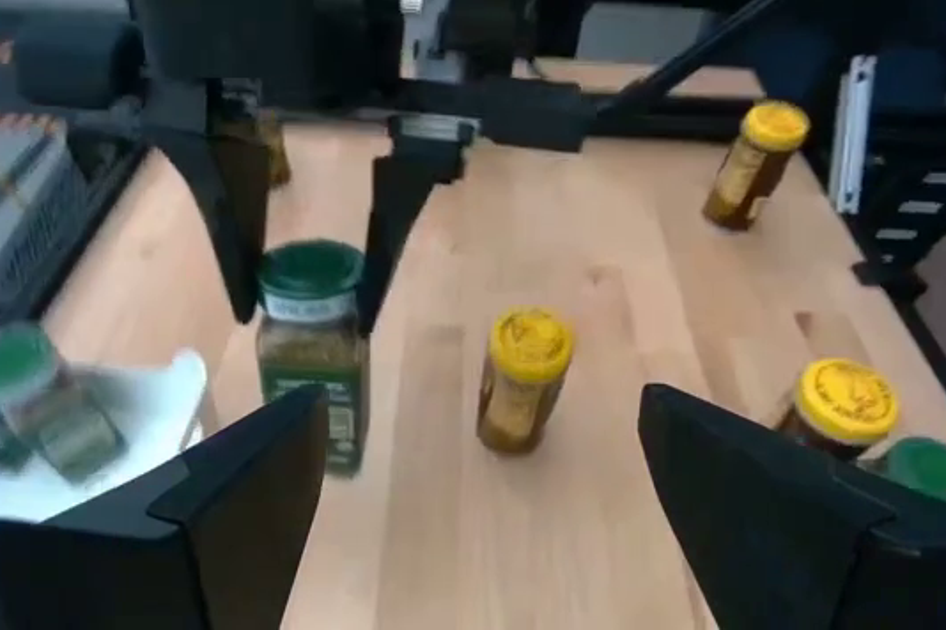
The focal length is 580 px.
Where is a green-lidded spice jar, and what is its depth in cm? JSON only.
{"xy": [310, 344], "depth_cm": 21.7}
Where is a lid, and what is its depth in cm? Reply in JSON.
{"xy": [530, 338], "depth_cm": 32.9}
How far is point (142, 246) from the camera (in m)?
0.528
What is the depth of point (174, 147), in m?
0.191
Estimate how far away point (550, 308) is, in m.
0.488
